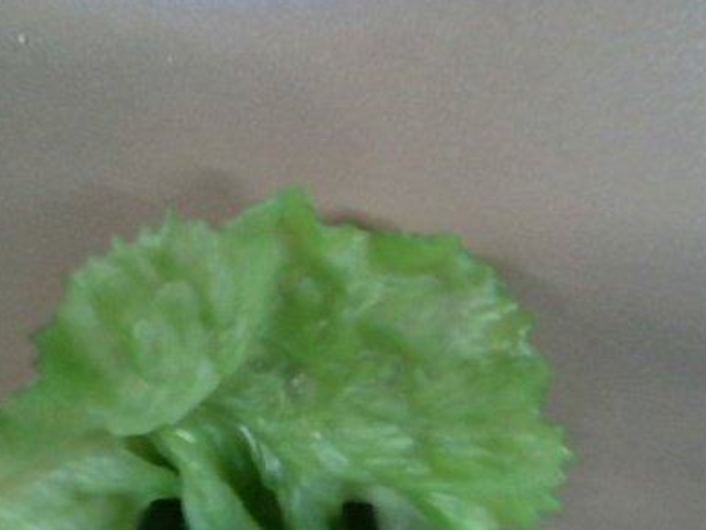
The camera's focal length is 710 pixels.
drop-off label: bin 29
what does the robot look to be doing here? It looks like it's picking up or holding some leafy greens.
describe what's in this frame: A slightly blurry close-up of frilly green lettuce against a plain brownish-grey surface, with two dark tips at the bottom edge.
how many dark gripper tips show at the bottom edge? two
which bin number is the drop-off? bin 29
Looking at this photo, what's the depth of the lettuce leaf seen at column 308, row 376? 13.0 cm
